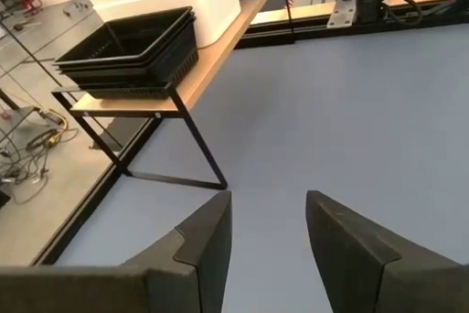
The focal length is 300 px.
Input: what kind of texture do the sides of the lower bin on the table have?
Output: a perforated, grid-like mesh
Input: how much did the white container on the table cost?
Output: Can't tell, the photo doesn't show a price for it.
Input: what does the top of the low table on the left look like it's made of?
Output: It looks like wood, with a light brown finish.
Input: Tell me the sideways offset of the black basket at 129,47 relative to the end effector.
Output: 17.8 centimetres left
